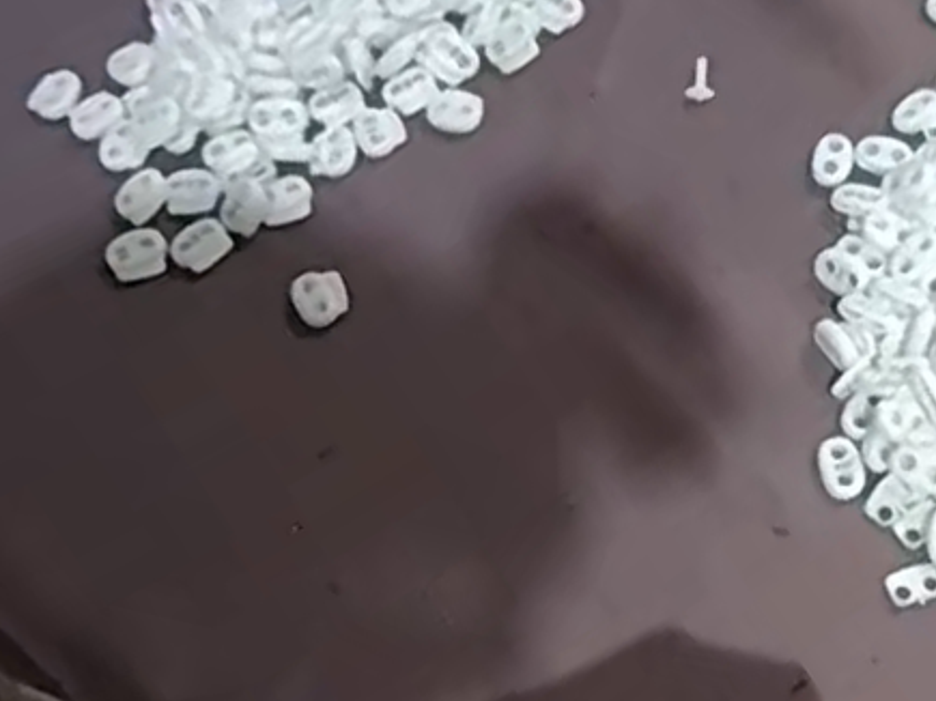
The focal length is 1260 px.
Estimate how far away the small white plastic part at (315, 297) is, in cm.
46.6
